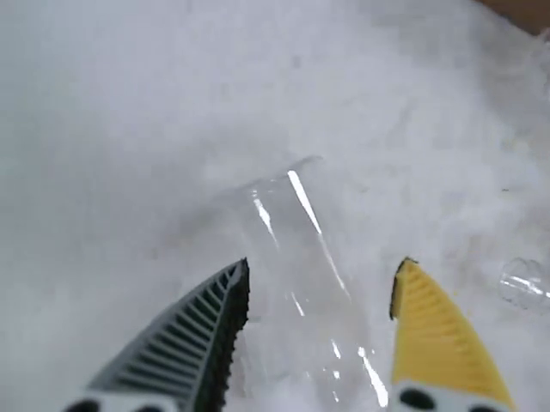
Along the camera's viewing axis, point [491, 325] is 16.3 centimetres out.
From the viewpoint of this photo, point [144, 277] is 15.9 centimetres away.
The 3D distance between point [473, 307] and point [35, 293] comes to 18.0 centimetres.
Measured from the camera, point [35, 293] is 15.7 centimetres away.
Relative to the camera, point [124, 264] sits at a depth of 15.9 centimetres.
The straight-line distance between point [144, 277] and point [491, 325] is 14.5 centimetres.
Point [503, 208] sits 16.6 centimetres from the camera.
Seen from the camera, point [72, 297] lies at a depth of 15.7 centimetres.
